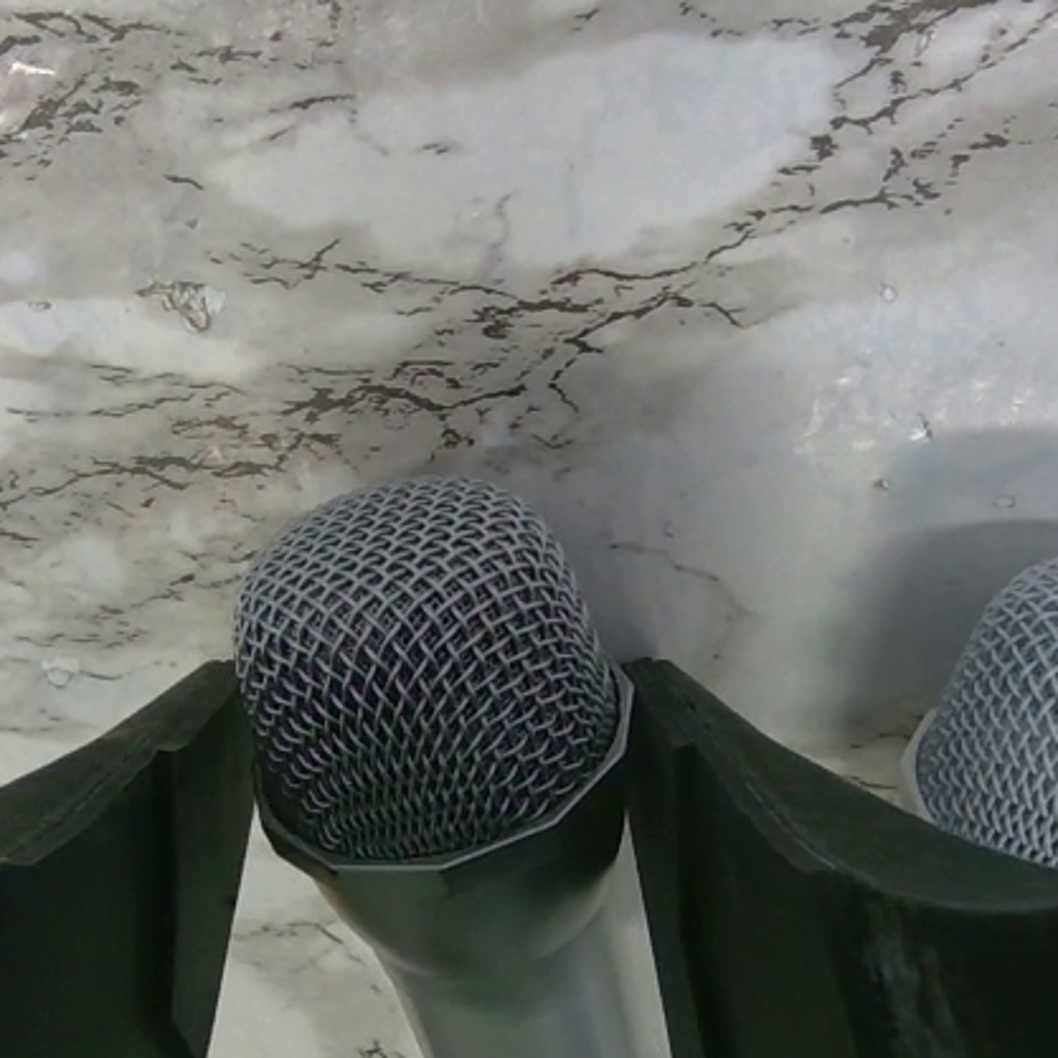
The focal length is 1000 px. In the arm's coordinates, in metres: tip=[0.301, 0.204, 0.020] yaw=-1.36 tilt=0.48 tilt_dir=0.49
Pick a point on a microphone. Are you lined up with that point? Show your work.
Microphone: pixel (437, 701)
Spot straight below the gripper: (440, 687)
Offset right in the picture ≈ 0.005 m
Offset up in the picture ≈ 0.015 m
Picture right, in the arm's axes = (cos(yaw), sin(yaw)) = (cos(-1.36), sin(-1.36)) = (0.209, -0.978)
Picture up, in the arm's axes = (-sin(yaw), cos(yaw)) = (0.978, 0.209)
Move = offset right * picture right + offset up * picture up = 0.005 * (0.209, -0.978) + 0.015 * (0.978, 0.209) = (0.016, -0.002) m
Goal = tip + move = (0.301, 0.204) + (0.016, -0.002) = (0.317, 0.202) m
Length of the move = sqrt(0.016^2 + (-0.002)^2) = 0.016 m
Lined up (within 0.02 m)? 0.016 < 0.02, so yes
